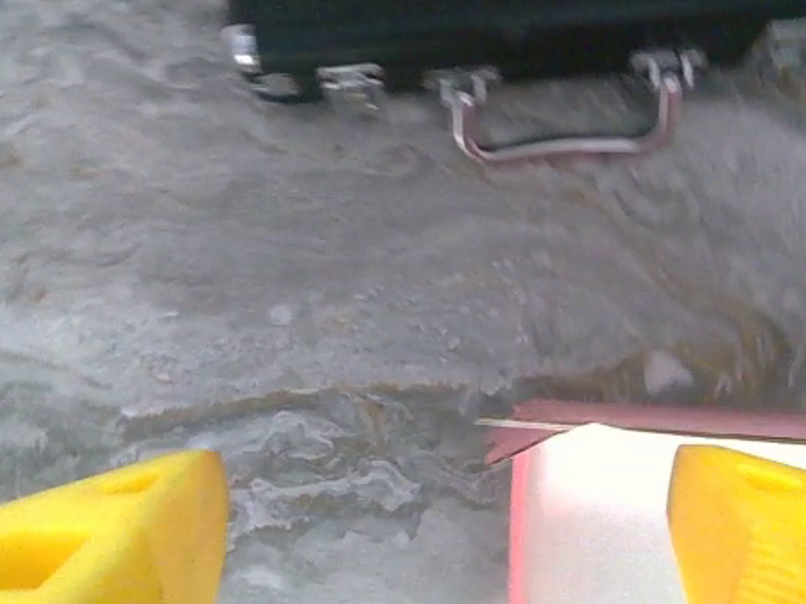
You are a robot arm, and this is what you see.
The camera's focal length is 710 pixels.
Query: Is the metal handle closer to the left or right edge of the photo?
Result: Right
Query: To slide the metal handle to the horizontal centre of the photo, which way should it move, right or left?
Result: Left
